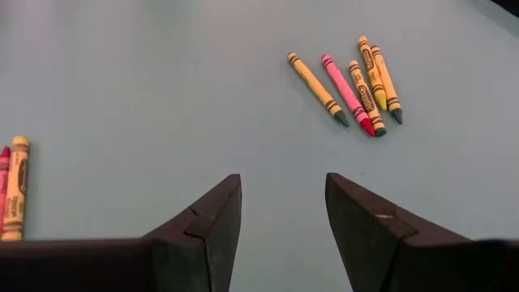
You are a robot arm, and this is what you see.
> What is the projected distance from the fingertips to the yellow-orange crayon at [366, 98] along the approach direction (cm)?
Approximately 12 centimetres.
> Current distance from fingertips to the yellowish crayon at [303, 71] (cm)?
It measures 15 centimetres.
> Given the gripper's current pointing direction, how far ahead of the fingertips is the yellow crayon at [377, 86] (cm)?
Approx. 13 centimetres.
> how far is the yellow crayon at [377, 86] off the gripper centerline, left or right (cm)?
About 9 centimetres to the right, I think.
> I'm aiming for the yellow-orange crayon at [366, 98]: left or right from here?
Should be right.
